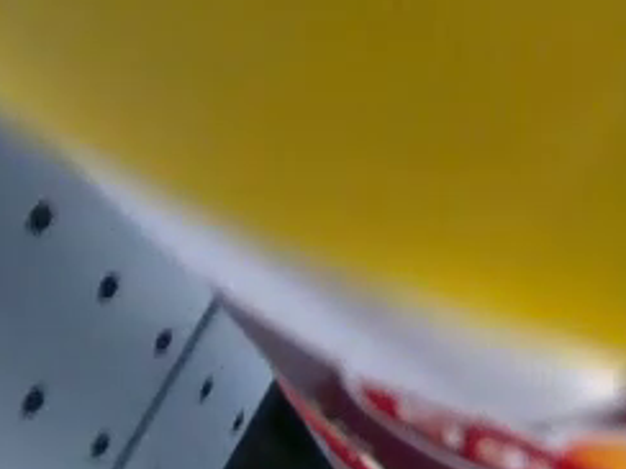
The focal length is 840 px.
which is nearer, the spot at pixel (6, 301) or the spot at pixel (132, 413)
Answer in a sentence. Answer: In this photo, of the spot at pixel (6, 301) and the spot at pixel (132, 413), the one closer to the camera is the spot at pixel (6, 301).
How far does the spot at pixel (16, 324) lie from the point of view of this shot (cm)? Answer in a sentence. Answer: The z-distance from the camera to the spot at pixel (16, 324) is 15.4 cm.
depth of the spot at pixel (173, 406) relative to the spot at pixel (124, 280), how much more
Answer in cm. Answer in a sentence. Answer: Along the viewing axis, the spot at pixel (173, 406) lies beyond the spot at pixel (124, 280) by 2.6 cm.
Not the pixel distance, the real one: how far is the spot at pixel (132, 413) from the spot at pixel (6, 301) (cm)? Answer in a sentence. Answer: Going straight from the spot at pixel (132, 413) to the spot at pixel (6, 301) covers 4.9 cm.
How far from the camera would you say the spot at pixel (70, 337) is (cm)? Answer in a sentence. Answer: Relative to the camera, the spot at pixel (70, 337) sits at a depth of 16.6 cm.
